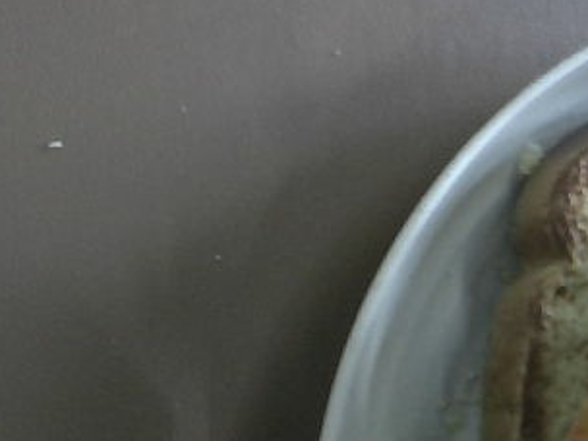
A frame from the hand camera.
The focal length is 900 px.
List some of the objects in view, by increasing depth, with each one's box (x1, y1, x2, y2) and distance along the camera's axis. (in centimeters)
1. bread crumb: [439, 398, 470, 435]; 17.2 cm
2. bread crumb: [516, 141, 545, 176]; 17.2 cm

